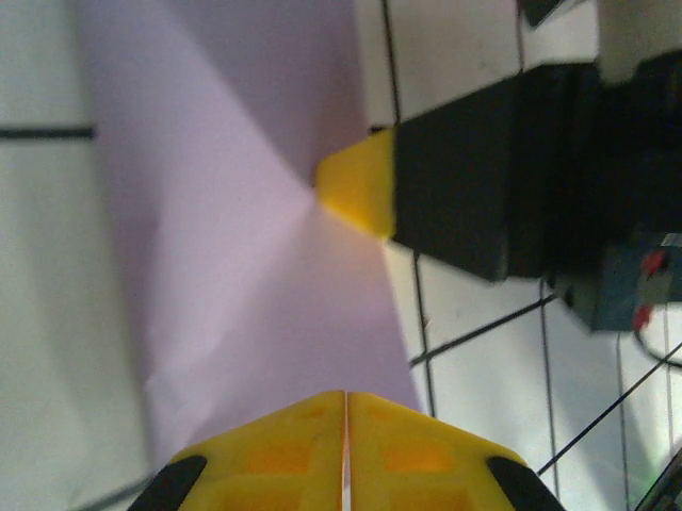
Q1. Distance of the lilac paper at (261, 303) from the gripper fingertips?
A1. 6.0 centimetres

